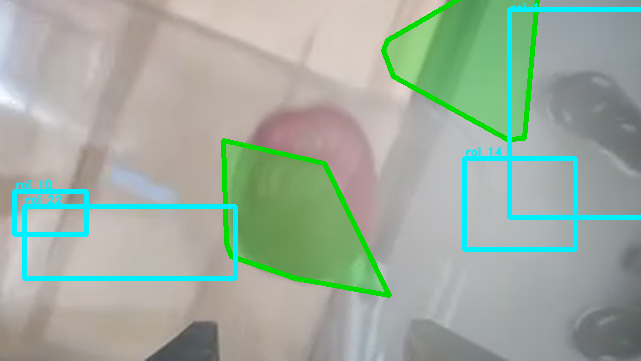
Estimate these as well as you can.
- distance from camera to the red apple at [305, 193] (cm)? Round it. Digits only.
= 27
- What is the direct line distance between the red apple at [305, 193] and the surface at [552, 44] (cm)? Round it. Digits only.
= 112
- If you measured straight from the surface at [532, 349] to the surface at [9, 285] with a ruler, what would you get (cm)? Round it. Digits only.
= 121
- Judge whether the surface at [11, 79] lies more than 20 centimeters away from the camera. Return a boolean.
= true
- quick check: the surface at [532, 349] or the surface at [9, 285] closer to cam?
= surface at [9, 285]
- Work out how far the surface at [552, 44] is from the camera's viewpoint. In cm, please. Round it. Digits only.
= 128
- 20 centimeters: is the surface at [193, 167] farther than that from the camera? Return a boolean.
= true
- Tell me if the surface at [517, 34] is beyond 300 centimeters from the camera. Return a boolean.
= false
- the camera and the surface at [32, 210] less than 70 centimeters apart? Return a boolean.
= true
